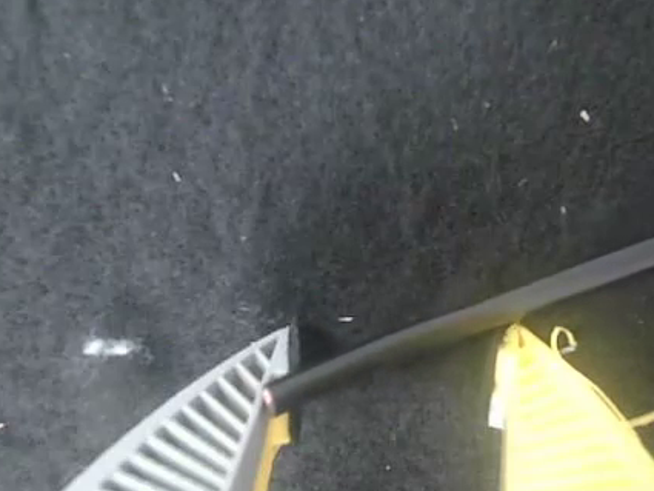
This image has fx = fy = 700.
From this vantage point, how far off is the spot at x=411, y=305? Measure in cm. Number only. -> 12.1
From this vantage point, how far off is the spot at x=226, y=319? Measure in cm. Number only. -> 12.4
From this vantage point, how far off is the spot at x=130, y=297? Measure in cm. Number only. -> 12.4
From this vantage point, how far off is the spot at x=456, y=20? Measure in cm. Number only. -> 10.8
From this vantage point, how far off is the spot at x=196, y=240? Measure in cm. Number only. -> 12.0
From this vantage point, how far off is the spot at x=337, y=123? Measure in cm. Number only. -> 11.3
